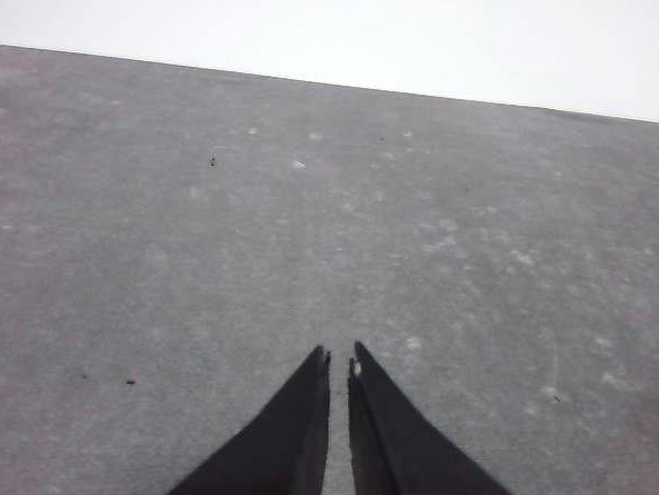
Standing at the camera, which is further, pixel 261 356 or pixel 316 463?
pixel 261 356

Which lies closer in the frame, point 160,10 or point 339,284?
point 339,284

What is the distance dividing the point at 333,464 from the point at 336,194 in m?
0.26

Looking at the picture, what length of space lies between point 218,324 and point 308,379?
19.3 cm

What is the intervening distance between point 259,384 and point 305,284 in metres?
0.09

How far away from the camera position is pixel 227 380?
25.7cm

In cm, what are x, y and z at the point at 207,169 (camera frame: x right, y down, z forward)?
(-10.7, -6.8, 44.4)

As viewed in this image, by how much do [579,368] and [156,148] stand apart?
0.39m

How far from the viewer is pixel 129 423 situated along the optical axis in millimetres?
231

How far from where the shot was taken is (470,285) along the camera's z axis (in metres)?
0.35

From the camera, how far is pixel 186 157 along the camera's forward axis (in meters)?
0.46

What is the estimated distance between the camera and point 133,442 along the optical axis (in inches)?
8.80

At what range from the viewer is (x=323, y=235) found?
0.38m

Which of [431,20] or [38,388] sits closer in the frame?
[38,388]

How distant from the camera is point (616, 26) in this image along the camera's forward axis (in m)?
0.69

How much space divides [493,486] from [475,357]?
9.16 inches

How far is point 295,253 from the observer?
1.175 feet

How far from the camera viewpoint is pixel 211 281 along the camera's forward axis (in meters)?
0.32

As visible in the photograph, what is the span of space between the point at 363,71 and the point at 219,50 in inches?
7.84

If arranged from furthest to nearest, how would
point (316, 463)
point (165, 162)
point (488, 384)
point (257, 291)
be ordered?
point (165, 162)
point (257, 291)
point (488, 384)
point (316, 463)

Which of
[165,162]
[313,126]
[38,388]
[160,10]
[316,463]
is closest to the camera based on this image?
[316,463]

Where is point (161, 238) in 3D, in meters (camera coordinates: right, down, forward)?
(-0.116, -0.006, 0.351)

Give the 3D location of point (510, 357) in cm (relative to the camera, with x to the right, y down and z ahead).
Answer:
(10.7, 6.5, 29.9)
